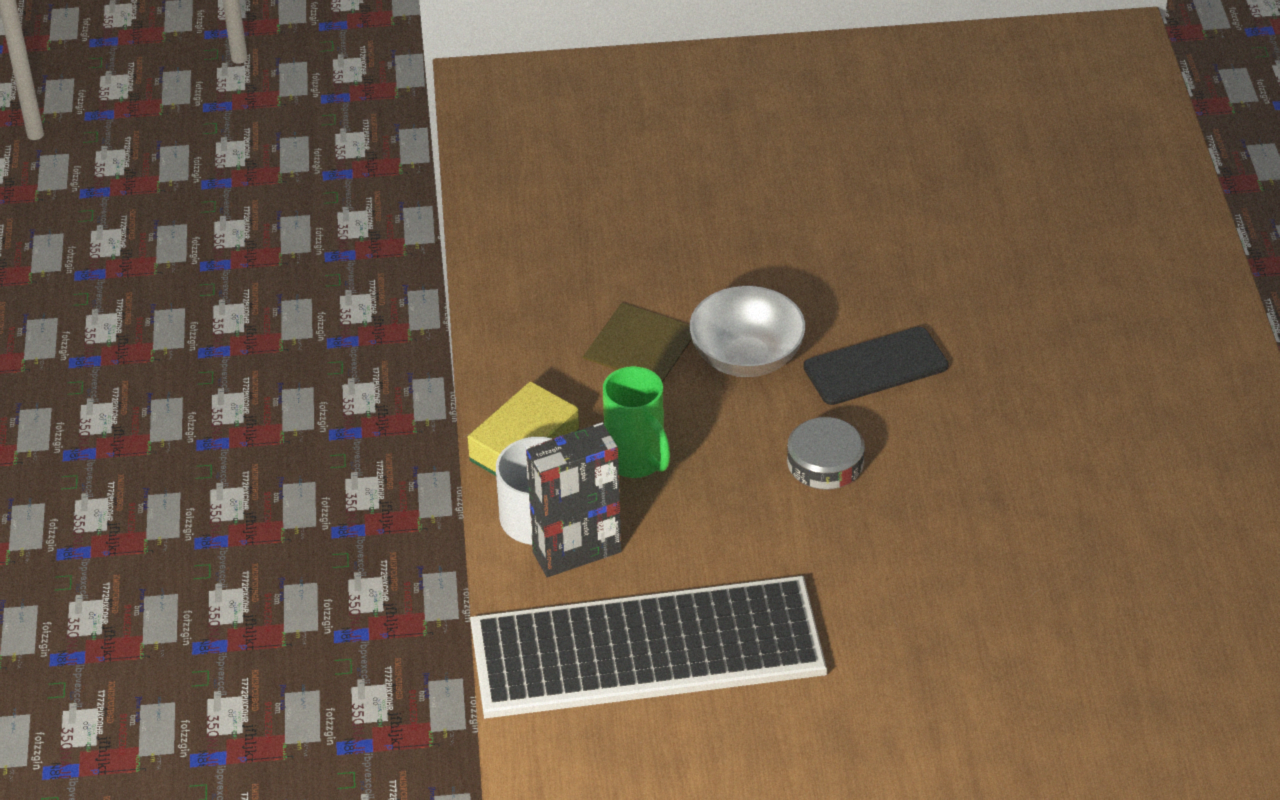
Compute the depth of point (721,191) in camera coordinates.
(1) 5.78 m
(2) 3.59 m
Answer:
2
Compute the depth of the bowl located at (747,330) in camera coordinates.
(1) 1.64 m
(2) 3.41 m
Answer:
2
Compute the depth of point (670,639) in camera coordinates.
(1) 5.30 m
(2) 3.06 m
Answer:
2
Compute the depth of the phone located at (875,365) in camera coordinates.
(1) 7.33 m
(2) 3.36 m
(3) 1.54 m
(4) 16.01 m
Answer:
2
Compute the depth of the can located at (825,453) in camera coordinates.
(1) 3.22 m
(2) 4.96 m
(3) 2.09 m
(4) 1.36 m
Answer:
1
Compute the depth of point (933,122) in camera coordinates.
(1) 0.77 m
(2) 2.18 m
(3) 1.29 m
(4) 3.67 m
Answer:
4
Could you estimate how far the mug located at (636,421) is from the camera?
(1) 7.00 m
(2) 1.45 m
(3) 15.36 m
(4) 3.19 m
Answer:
4
